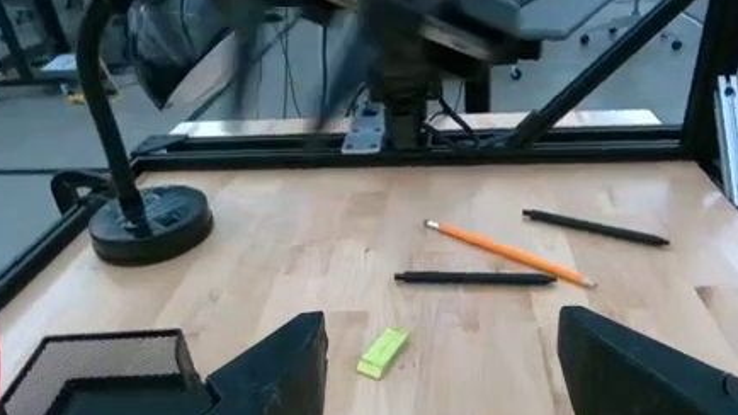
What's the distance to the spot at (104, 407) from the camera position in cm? Roughly 40.4 cm.
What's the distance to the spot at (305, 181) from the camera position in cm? Roughly 70.3 cm.
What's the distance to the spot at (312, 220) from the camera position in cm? Roughly 62.0 cm.
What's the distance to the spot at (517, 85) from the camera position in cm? Roughly 306.6 cm.
